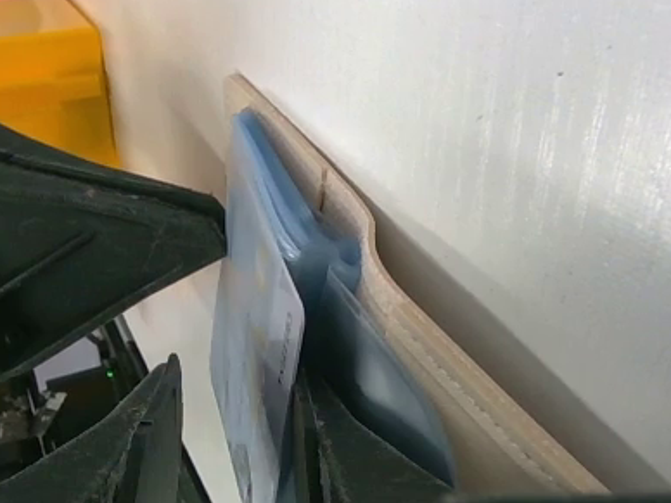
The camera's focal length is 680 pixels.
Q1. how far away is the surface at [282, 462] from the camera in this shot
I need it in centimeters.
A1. about 15 centimeters

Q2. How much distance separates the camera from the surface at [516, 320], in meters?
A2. about 0.10 meters

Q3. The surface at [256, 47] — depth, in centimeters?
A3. about 16 centimeters

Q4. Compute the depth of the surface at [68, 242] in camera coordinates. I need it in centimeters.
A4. about 18 centimeters

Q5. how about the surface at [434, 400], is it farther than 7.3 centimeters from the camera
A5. yep

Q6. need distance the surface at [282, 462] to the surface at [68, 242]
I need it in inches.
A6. about 3 inches

